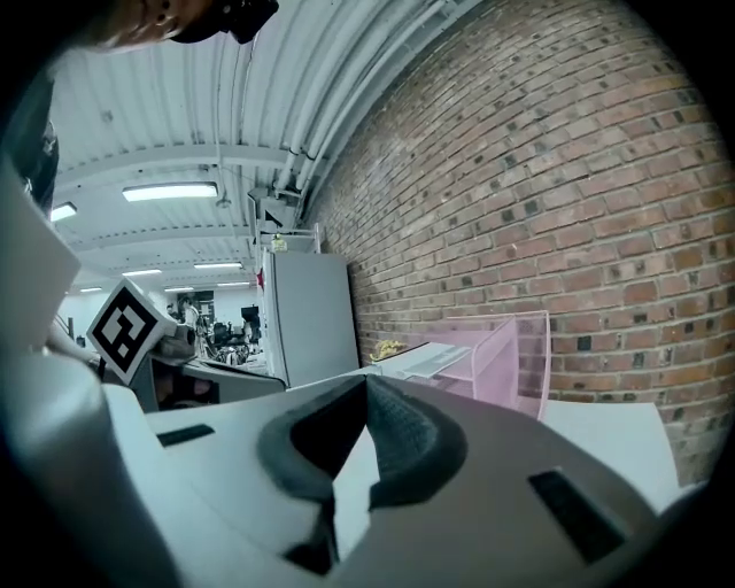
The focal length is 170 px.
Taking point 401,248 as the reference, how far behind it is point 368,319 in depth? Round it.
30 cm.
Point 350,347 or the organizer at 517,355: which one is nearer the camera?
The organizer at 517,355.
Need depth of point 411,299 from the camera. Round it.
81 cm.
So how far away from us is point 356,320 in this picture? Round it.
127 cm.
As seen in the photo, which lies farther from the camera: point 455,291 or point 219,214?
Point 219,214.
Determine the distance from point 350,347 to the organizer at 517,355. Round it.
94 cm.
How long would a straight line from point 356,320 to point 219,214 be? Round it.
300 cm.
